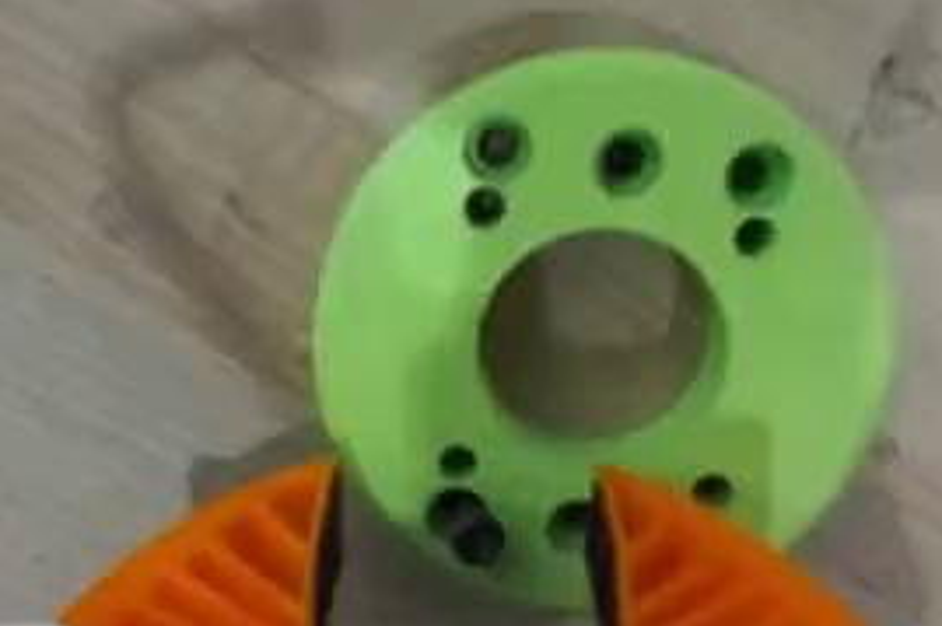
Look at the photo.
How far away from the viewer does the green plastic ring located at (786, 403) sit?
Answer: 19.3 cm.
